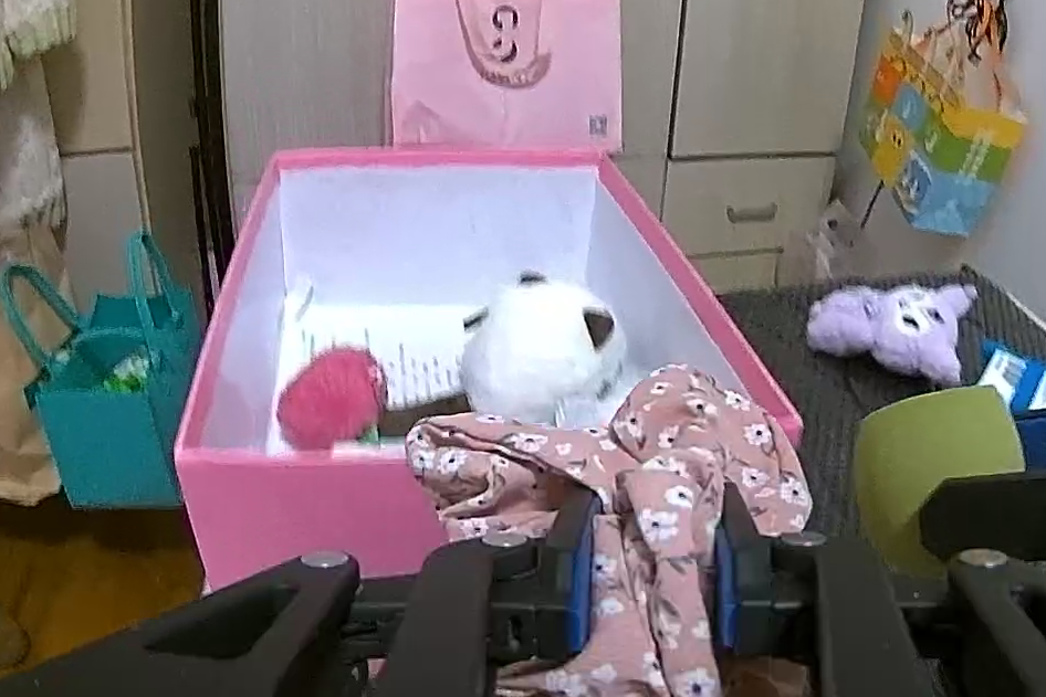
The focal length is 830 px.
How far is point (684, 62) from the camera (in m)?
1.275
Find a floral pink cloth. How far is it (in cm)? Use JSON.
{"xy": [635, 466], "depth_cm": 14.1}
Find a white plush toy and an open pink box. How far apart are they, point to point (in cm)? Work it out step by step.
White plush toy: pixel (542, 352), depth ≈ 39.2 cm
Open pink box: pixel (302, 499), depth ≈ 22.8 cm
Offset in the image plane ≈ 6.5 cm
Depth offset = 39.2 - 22.8 = 16.4 cm
Total distance = sqrt(offset in the image plane^2 + depth offset^2) = sqrt(6.5^2 + 16.4^2) = 17.6 cm
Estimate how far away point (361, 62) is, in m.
1.085
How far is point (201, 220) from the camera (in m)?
1.299
